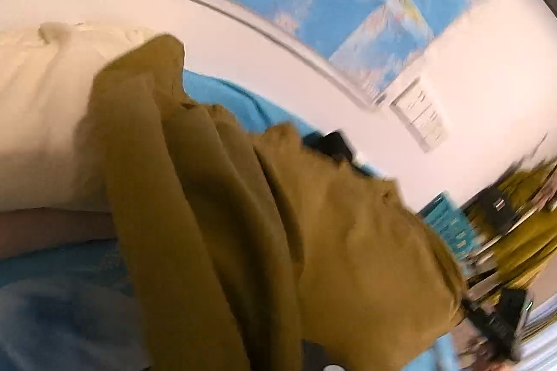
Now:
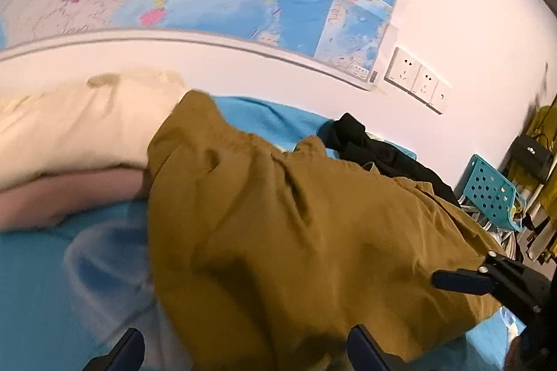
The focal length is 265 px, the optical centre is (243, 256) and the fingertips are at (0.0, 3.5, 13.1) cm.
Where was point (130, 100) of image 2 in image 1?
[74, 75]
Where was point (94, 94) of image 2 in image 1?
[32, 55]
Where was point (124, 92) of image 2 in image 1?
[71, 58]
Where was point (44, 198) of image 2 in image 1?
out of view
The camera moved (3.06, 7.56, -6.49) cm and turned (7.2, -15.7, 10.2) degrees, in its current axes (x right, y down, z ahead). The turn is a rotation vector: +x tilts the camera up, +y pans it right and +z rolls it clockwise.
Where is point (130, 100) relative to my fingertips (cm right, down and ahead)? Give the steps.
Same point in image 1: (74, 75)
Lens distortion: too large to triangulate
Depth by eye ≈ 19.5 cm
Right of the camera ≈ -10.3 cm
Down from the camera ≈ -14.3 cm
From the fingertips = (right, down, depth) - fingertips = (-10.3, -14.3, 19.5) - (0.0, 3.5, 13.1) = (-10.3, -17.8, 6.4) cm
Between the fingers? no
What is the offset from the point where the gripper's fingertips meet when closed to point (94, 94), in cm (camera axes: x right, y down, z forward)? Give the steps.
Same point in image 1: (32, 55)
Lens distortion: too large to triangulate
Depth by eye ≈ 18.9 cm
Right of the camera ≈ -14.4 cm
Down from the camera ≈ -15.7 cm
From the fingertips = (right, down, depth) - fingertips = (-14.4, -15.7, 18.9) - (0.0, 3.5, 13.1) = (-14.4, -19.2, 5.8) cm
Between the fingers? no
